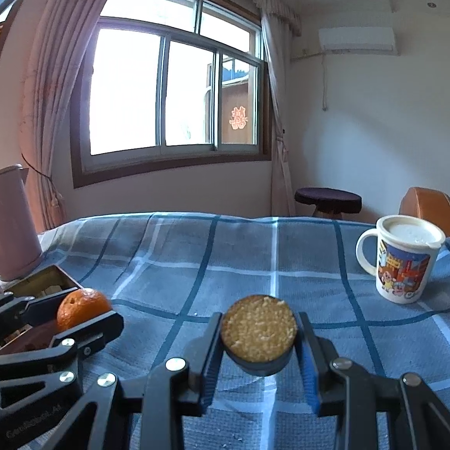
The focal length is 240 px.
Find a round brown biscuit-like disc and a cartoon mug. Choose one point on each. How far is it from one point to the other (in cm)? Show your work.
Round brown biscuit-like disc: pixel (259, 326), depth ≈ 10.1 cm
Cartoon mug: pixel (409, 242), depth ≈ 23.1 cm
Difference across the image ≈ 18.1 cm
Depth difference = 23.1 − 10.1 = 13.0 cm
Distance = √(difference across the image² + depth difference²) = √(18.1² + 13.0²) = 22.3 cm
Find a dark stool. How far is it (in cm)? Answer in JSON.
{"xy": [332, 202], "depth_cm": 188.8}
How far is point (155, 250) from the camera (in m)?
0.38
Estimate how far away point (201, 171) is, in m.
1.63
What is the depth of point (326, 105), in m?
2.02
